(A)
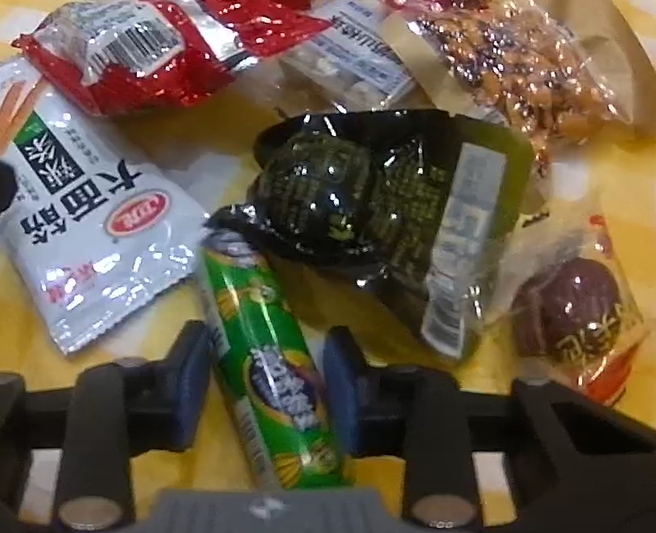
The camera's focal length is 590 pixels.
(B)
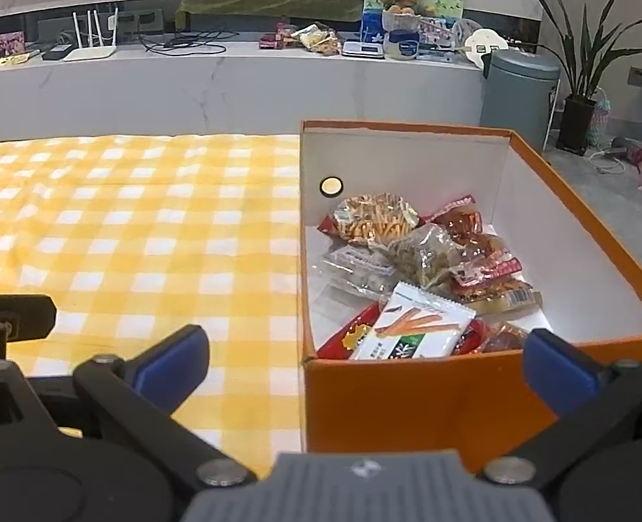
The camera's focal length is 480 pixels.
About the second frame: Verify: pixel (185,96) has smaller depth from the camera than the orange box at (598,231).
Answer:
no
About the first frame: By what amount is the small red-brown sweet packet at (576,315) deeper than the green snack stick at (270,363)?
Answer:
2.1 cm.
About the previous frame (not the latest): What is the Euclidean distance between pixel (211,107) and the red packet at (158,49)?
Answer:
About 4.2 cm, straight-line.
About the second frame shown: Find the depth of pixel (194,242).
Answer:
Roughly 48.4 cm from the viewpoint.
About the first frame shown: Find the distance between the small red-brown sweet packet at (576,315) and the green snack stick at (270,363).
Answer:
That's roughly 8.2 cm.
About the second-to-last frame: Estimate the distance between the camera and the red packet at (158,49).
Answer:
Looks like 18.4 cm.
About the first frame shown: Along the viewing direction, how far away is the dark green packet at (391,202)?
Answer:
The dark green packet at (391,202) sits about 18.2 cm away.
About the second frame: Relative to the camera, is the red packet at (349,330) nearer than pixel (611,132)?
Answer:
yes
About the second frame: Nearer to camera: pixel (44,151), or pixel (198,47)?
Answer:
Going with pixel (44,151).
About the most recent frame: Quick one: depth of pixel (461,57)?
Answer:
I'd estimate 162.6 cm.
